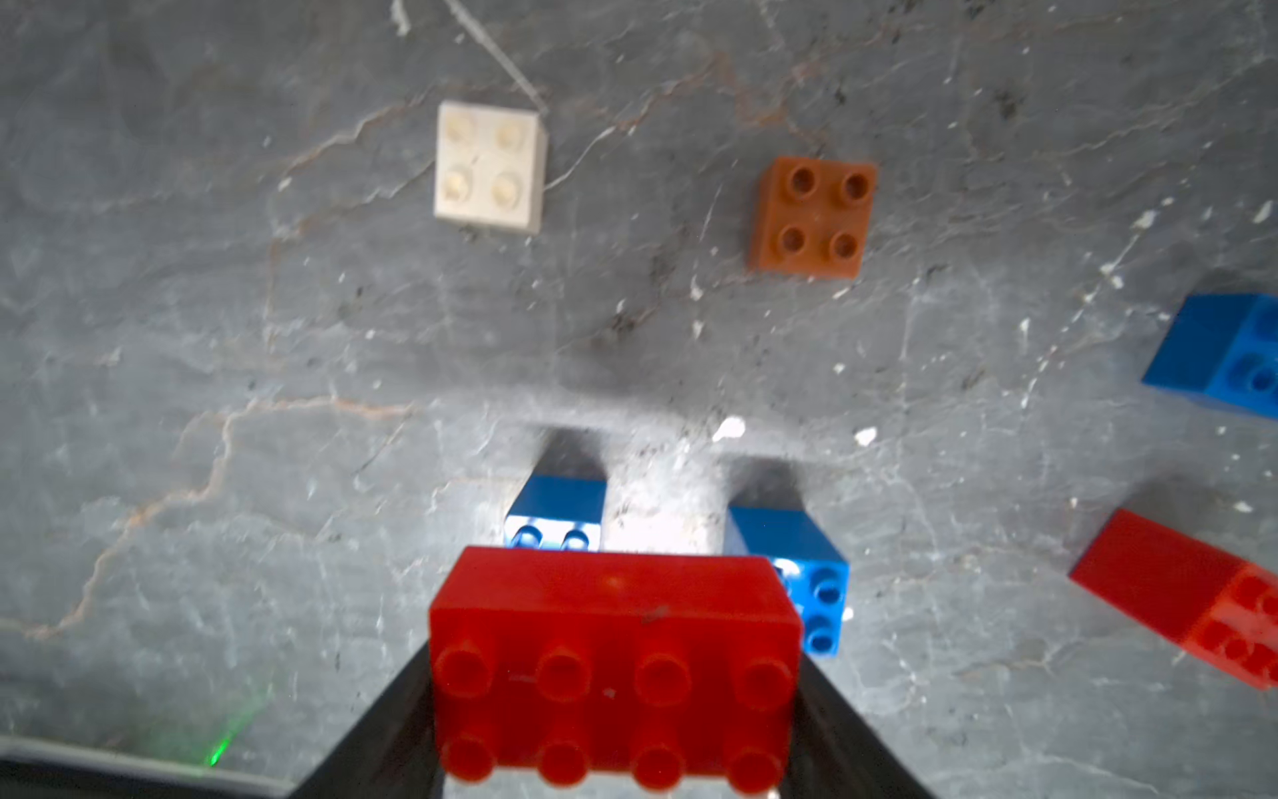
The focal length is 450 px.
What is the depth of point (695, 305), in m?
0.168
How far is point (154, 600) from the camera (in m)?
0.205
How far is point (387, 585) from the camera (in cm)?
19.6
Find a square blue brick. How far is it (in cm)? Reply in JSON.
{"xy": [556, 511], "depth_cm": 15.3}
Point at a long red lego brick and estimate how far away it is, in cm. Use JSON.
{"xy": [610, 661], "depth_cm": 7.7}
